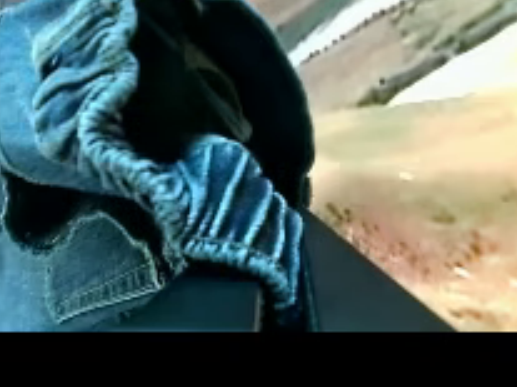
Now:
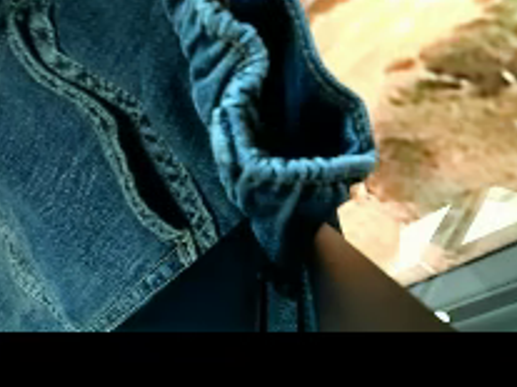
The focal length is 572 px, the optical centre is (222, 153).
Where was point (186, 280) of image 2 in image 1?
on the gripper
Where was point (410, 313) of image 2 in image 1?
on the gripper
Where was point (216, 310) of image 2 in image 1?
on the gripper
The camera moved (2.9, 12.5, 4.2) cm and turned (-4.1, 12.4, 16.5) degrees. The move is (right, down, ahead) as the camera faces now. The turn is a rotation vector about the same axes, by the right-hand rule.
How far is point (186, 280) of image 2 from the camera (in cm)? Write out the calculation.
Match in image 1: it moves with the camera, so can't triangulate
Depth by eye ≈ 11.6 cm
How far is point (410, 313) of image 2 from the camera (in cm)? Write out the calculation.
Match in image 1: it moves with the camera, so can't triangulate
Depth by eye ≈ 10.4 cm
